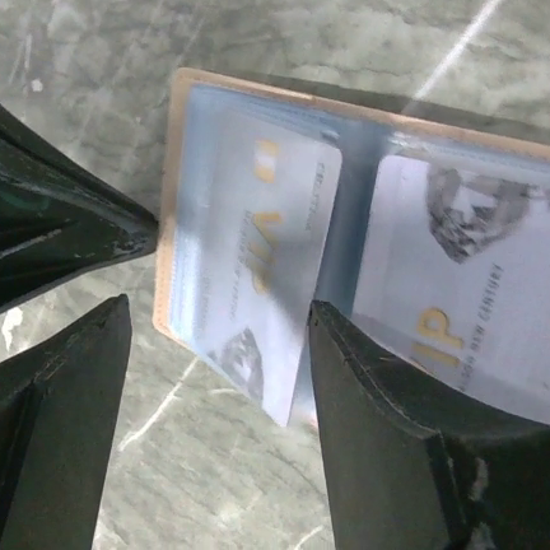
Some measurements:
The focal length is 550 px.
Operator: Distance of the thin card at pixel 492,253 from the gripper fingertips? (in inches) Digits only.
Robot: 2.8
